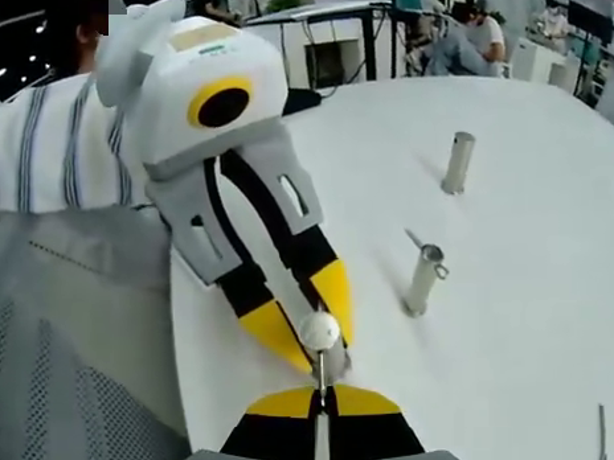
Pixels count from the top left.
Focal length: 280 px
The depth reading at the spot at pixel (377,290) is 20 centimetres.
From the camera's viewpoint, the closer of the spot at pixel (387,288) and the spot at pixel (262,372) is the spot at pixel (262,372).
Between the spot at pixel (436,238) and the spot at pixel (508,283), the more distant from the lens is the spot at pixel (436,238).
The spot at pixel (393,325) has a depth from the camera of 18 centimetres.
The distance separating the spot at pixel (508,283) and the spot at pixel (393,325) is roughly 11 centimetres.
